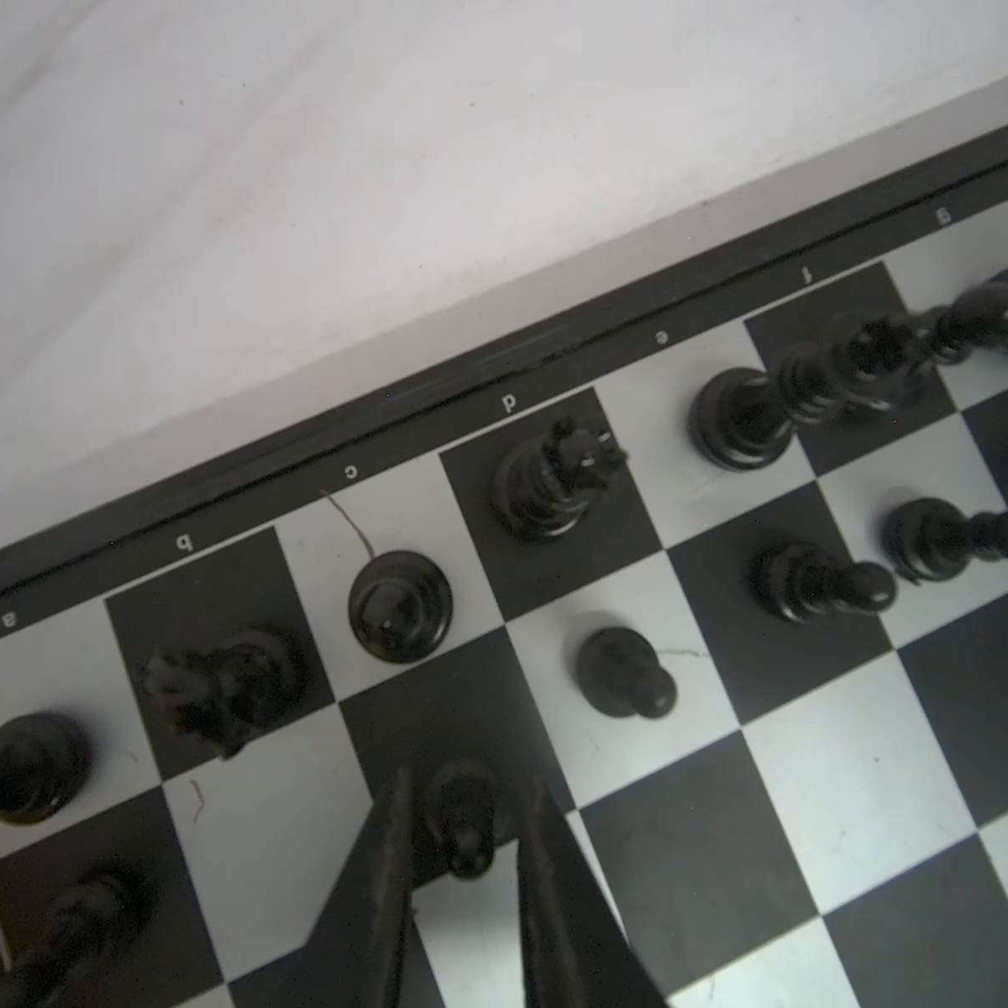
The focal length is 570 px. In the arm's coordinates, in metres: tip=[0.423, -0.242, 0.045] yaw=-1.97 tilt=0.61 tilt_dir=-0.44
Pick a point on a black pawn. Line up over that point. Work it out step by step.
Black pawn: pixel (460, 816)
Where the gripper would land: (461, 800)
Error right in the image ≈ 0.000 m
Error up in the image ≈ -0.002 m
Image right, in the arm's axes = (cos(yaw), sin(yaw)) = (cos(-1.97), sin(-1.97)) = (-0.389, -0.921)
Image up, in the arm's axes = (-sin(yaw), cos(yaw)) = (0.921, -0.389)
Move = error right × image right + error up × image up = 0.000 × (-0.389, -0.921) + (-0.002) × (0.921, -0.389) = (-0.002, 0.001) m
Goal = tip + move = (0.423, -0.242) + (-0.002, 0.001) = (0.421, -0.241) m
Distance to move = √((-0.002)² + 0.001²) = 0.002 m
Lined up before moving (within 0.02 m)? 0.002 < 0.02, so yes
